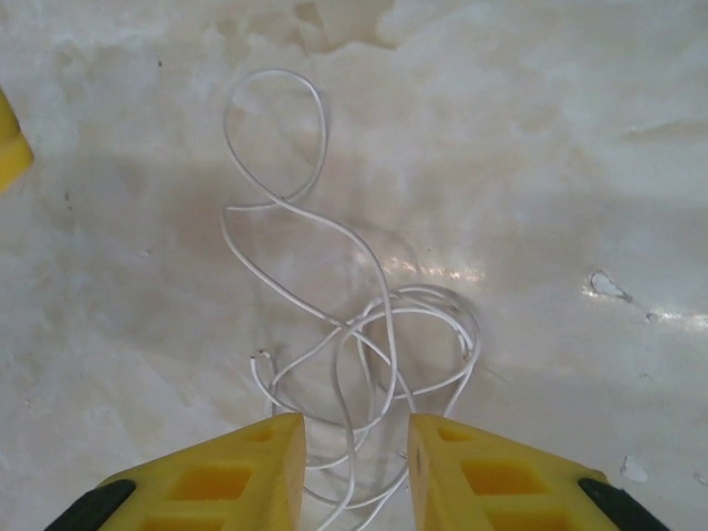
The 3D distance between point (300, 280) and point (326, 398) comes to 45 mm.
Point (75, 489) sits 205 mm from the camera.
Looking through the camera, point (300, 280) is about 164 mm away.
